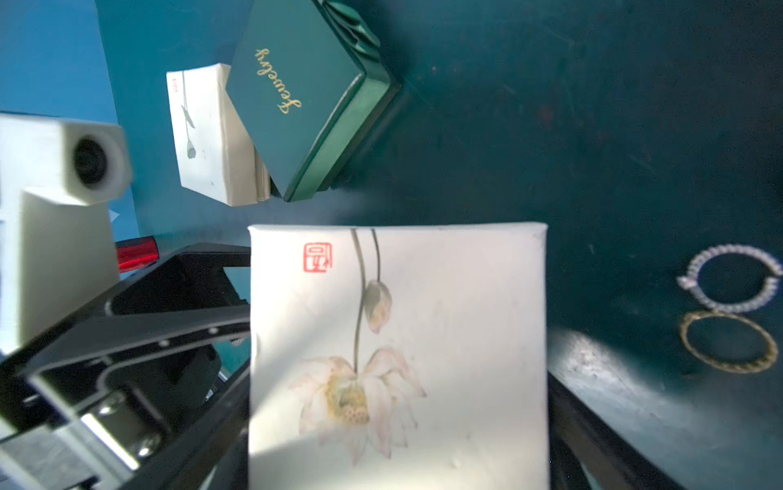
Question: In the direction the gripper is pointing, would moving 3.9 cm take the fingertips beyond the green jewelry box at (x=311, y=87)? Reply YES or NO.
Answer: NO

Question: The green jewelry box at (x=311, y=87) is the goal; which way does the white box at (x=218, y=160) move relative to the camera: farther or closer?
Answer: closer

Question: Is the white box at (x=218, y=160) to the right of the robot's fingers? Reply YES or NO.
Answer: NO

